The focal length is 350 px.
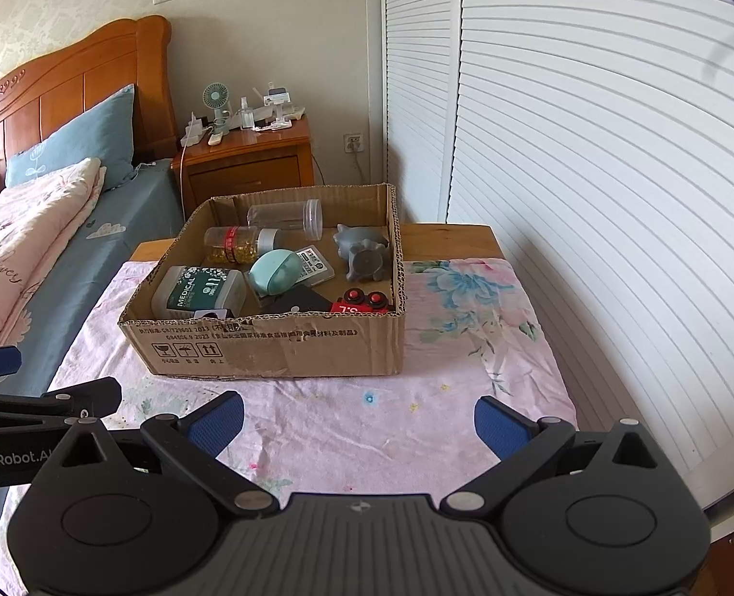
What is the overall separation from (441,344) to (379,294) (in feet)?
0.254

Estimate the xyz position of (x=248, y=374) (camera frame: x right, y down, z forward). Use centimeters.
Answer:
(-10.5, 6.7, 30.4)

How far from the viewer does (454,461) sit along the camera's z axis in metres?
0.247

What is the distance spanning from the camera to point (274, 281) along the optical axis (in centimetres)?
34.1

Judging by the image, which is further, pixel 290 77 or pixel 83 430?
pixel 290 77

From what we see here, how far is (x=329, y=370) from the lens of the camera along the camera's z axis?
298 millimetres

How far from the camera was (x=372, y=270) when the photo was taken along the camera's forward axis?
364mm

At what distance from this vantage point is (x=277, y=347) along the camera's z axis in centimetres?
27.8

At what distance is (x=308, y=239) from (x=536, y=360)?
0.297 metres

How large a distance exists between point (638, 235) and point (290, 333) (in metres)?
0.368

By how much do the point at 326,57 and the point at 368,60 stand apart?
168mm

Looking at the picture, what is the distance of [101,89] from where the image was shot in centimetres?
90.2

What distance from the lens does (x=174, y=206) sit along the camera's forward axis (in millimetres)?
1046

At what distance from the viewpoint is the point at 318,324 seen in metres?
0.262

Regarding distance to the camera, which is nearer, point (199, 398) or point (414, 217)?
point (199, 398)

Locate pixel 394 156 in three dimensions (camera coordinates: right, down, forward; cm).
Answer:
(11.0, -55.6, 133.5)

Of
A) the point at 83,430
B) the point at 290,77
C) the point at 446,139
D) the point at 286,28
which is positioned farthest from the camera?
the point at 290,77
